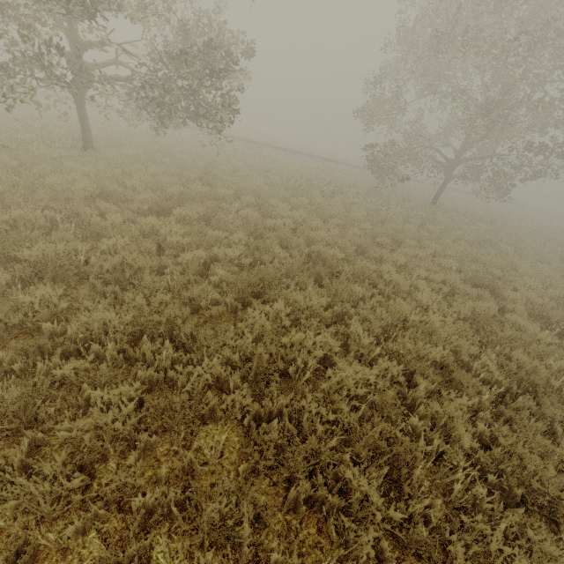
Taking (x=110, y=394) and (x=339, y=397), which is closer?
(x=110, y=394)

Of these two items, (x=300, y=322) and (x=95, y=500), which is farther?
(x=300, y=322)

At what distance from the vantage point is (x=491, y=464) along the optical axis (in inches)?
142

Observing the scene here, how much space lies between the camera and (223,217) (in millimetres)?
9102

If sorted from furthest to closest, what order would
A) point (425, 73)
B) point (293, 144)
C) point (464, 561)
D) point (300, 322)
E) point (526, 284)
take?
1. point (293, 144)
2. point (425, 73)
3. point (526, 284)
4. point (300, 322)
5. point (464, 561)

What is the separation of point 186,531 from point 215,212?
8339 millimetres

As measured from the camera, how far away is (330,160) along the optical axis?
107 feet

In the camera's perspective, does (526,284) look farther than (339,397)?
Yes

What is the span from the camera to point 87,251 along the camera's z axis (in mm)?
5914

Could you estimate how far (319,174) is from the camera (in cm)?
2159

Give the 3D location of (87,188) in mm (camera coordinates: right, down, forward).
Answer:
(-5507, -2660, 7992)

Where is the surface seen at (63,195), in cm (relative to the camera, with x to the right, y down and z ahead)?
(-571, -226, 735)

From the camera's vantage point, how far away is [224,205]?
10352mm

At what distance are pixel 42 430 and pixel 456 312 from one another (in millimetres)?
8081

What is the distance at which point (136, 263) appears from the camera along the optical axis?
5426 millimetres

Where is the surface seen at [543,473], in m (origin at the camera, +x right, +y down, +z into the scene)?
(3.13, 2.29, 3.37)

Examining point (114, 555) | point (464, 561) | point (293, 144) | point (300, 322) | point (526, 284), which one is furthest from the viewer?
point (293, 144)

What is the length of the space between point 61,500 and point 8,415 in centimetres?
108

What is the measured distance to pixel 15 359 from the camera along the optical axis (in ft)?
11.4

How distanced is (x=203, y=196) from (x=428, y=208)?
16353 millimetres

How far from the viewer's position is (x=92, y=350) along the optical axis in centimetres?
380

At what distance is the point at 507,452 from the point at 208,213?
8925 millimetres
